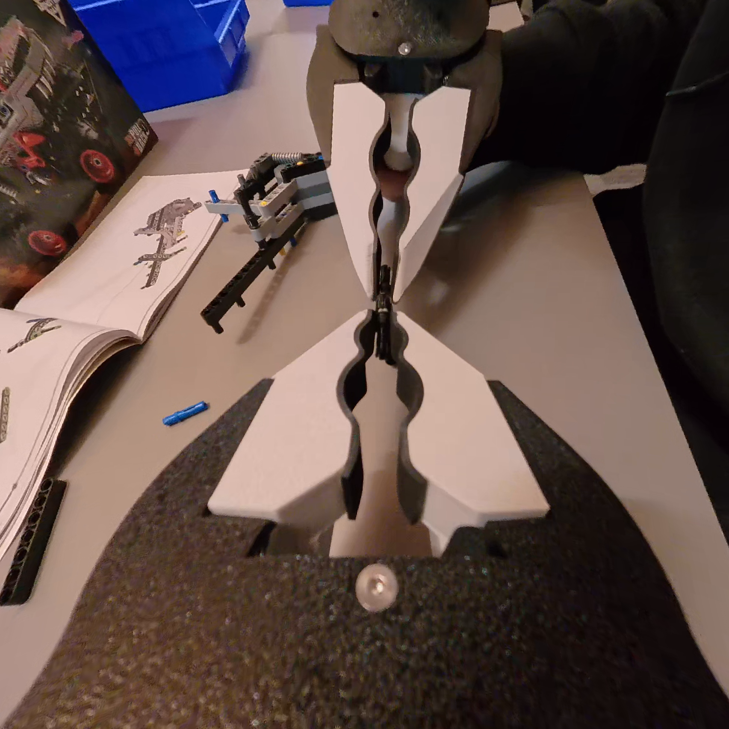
Prompt: what depth is the spot at 108,317 at
[1] 25.1 centimetres [2] 44.2 centimetres
Response: [1] 25.1 centimetres

Prompt: Which is closer: the spot at 179,39, the spot at 388,310?
[1] the spot at 179,39 [2] the spot at 388,310
Response: [2] the spot at 388,310

Prompt: How much further away from here is the spot at 438,276 than the spot at 532,475?
[1] 15.2 centimetres [2] 8.7 centimetres [3] 2.9 centimetres [4] 5.0 centimetres
Response: [1] 15.2 centimetres

Prompt: If I drew a straight line from the spot at 106,516 to the spot at 532,475, how long would it be?
[1] 20.7 centimetres [2] 12.9 centimetres
Response: [1] 20.7 centimetres

Prompt: How far away from the viewer does the spot at 463,302 sit?
[1] 20.8 centimetres [2] 10.3 centimetres
Response: [1] 20.8 centimetres

Prompt: is the camera less than 40 centimetres away from the spot at 106,516
[1] No [2] Yes
Response: [2] Yes

